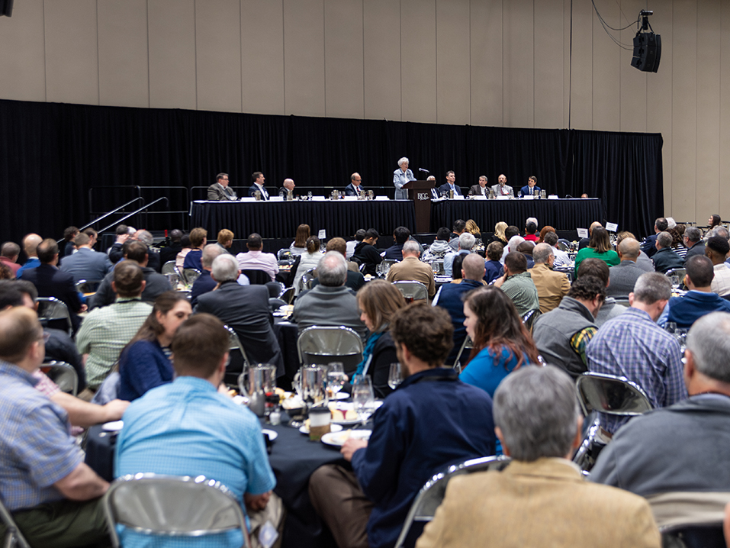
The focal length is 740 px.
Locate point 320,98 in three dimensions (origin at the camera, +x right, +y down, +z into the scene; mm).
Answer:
(-1008, -4041, 17013)

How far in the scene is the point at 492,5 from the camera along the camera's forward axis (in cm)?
1867

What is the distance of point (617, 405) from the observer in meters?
3.45

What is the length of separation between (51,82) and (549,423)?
48.9 feet

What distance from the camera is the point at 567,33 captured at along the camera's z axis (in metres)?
19.6

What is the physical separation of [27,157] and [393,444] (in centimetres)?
1369

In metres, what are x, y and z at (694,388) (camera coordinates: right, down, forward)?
(1.01, 0.35, 2.19)

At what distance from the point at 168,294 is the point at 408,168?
14.6 m

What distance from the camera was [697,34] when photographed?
20.8 meters

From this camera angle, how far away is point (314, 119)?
16.7 meters

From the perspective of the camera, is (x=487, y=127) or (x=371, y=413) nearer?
(x=371, y=413)

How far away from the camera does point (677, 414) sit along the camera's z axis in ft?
6.53

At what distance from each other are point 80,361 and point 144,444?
2.26 meters

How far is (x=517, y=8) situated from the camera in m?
19.0

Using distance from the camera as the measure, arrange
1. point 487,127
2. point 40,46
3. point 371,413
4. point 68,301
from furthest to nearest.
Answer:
point 487,127 > point 40,46 > point 68,301 > point 371,413

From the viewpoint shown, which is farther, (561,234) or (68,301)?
(561,234)

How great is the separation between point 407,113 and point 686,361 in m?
16.3

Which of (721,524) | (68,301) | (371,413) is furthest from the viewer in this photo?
(68,301)

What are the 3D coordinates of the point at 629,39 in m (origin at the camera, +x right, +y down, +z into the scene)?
(7.36, -6.53, 20.08)

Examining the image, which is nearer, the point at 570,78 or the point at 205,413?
the point at 205,413

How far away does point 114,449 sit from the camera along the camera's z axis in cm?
306

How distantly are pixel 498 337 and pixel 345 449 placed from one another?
3.10 feet

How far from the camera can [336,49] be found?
17.1m
